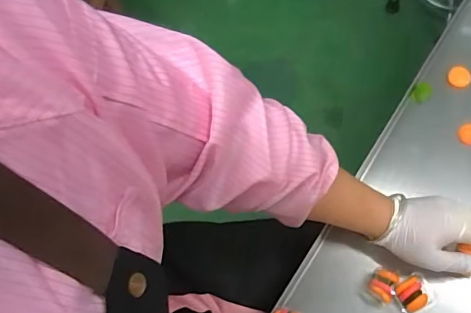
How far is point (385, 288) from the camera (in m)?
0.50
